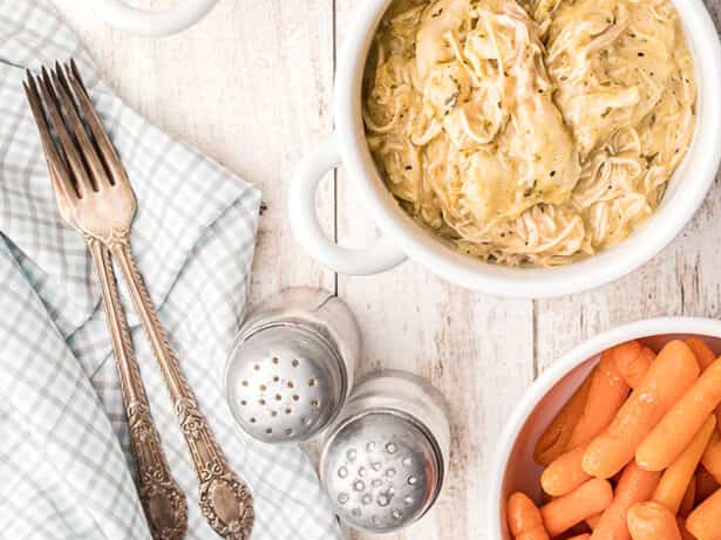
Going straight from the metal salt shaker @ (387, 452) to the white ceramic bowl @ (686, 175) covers 144 mm.
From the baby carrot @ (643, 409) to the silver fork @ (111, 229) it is 201 mm.
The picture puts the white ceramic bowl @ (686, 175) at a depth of 706 mm.
